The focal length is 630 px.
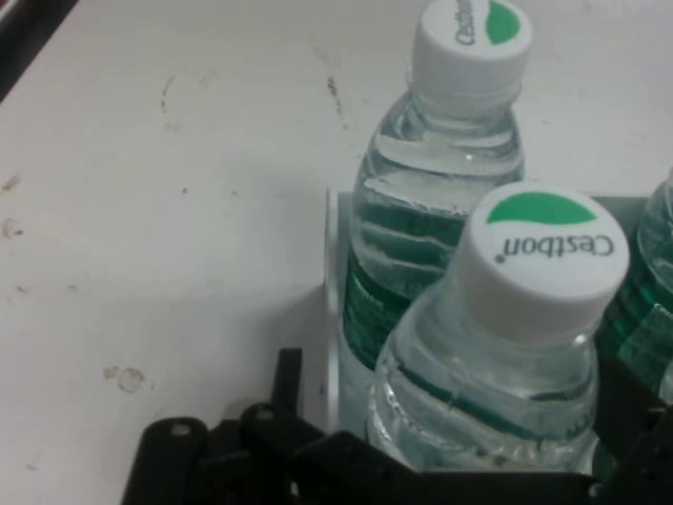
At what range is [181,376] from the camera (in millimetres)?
317

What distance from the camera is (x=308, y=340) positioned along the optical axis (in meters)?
0.33

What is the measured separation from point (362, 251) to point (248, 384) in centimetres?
11.8

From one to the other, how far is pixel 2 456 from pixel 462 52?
26.3 cm

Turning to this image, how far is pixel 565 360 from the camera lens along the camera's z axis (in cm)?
14.2

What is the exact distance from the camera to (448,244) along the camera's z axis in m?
0.21

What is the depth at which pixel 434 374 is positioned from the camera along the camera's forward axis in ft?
0.51

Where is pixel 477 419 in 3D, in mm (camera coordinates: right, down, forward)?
(34, 40, 153)

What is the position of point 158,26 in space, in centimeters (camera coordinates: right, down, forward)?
(-14.0, -17.7, 50.3)

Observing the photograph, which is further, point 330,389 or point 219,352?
point 219,352

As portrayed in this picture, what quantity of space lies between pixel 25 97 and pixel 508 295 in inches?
16.57

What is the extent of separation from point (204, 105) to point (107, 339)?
7.51 inches

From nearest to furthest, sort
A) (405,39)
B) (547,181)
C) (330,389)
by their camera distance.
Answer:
1. (330,389)
2. (547,181)
3. (405,39)

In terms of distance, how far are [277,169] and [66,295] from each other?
0.15 meters

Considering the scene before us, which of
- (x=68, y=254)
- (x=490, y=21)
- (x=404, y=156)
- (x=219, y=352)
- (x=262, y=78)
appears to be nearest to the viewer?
(x=490, y=21)

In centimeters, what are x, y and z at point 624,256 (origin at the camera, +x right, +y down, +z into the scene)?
(5.6, 0.1, 12.5)

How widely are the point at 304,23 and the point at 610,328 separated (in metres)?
0.35

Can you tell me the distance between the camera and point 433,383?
0.16 metres

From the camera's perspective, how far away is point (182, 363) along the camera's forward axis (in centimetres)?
32.2

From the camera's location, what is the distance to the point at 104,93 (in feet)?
1.48

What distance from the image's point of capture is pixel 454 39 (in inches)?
6.74

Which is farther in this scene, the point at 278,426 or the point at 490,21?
the point at 490,21

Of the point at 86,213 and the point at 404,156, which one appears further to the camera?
the point at 86,213
